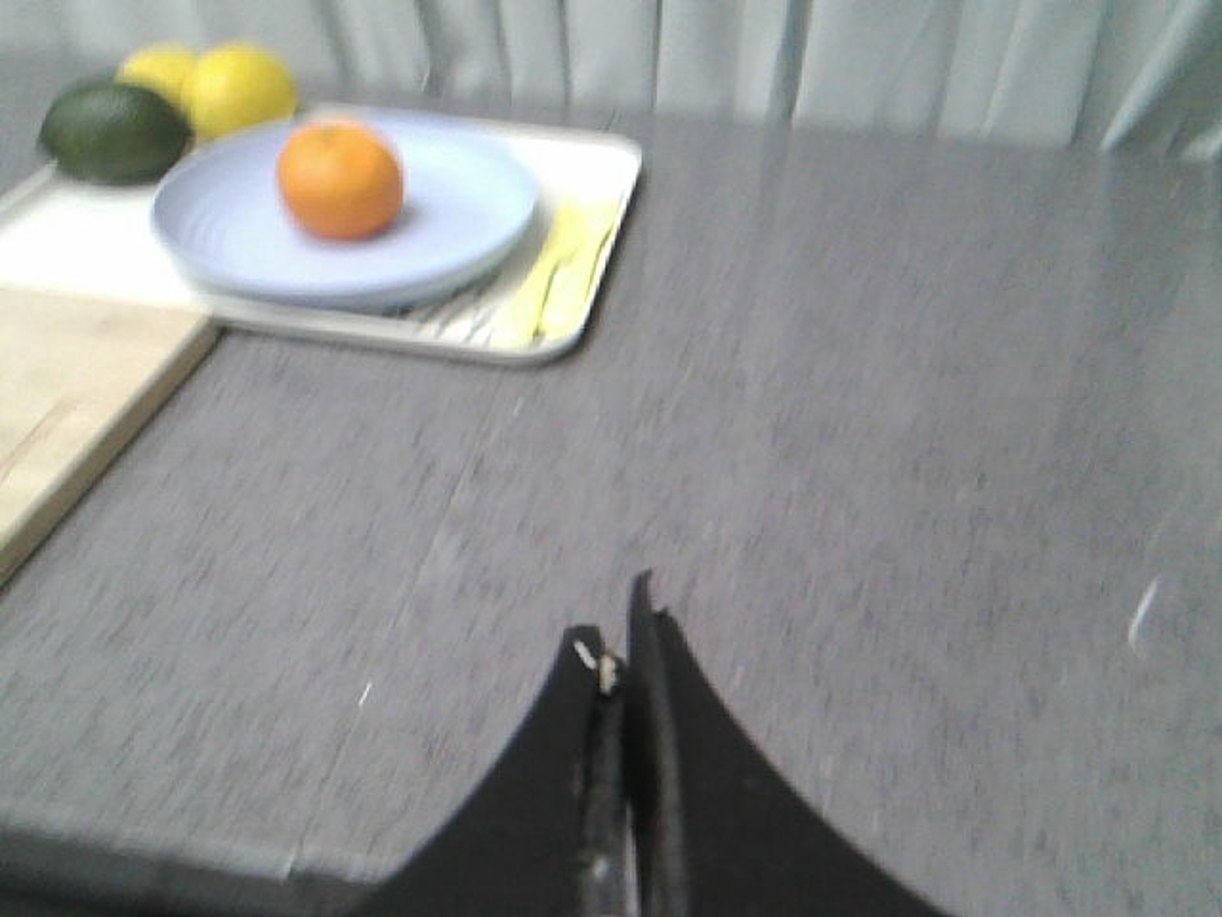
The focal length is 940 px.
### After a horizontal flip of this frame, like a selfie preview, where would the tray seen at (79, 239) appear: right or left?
right

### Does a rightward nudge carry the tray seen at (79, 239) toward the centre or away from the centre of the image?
toward the centre

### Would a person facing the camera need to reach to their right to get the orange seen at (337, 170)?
yes

